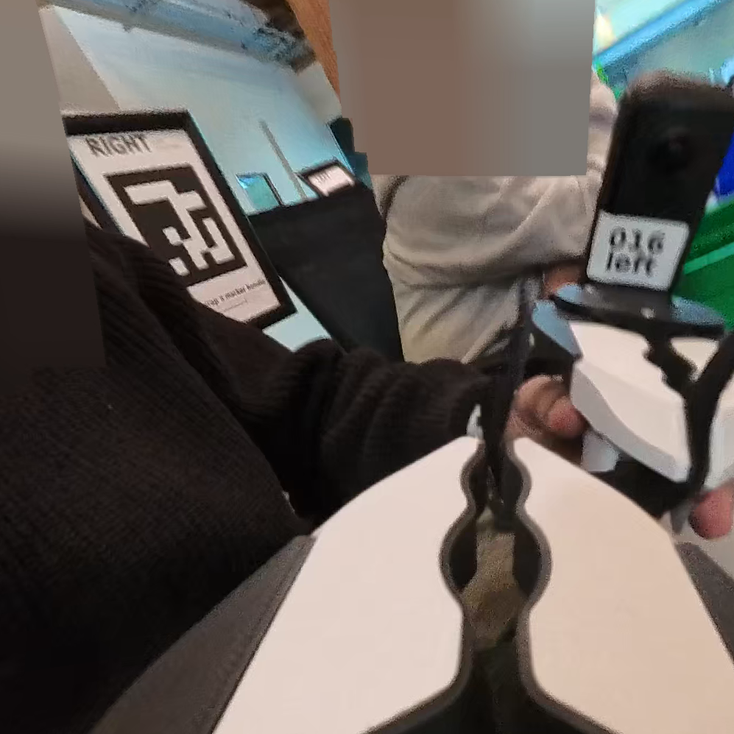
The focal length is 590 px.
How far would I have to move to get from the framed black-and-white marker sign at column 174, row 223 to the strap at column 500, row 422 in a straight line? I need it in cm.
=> 86.3
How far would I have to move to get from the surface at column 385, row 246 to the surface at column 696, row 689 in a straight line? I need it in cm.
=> 116.3
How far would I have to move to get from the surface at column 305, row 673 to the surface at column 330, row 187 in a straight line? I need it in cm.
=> 176.6
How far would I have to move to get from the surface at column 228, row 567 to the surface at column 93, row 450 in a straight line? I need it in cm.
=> 7.7
